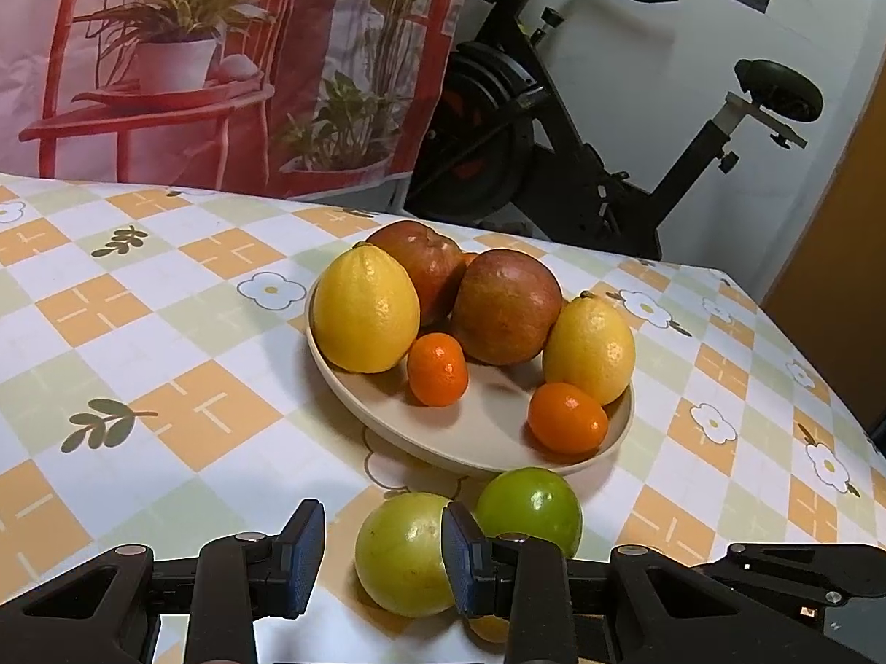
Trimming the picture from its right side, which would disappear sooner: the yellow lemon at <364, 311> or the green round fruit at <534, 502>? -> the green round fruit
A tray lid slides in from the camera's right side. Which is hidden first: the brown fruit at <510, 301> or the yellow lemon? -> the brown fruit
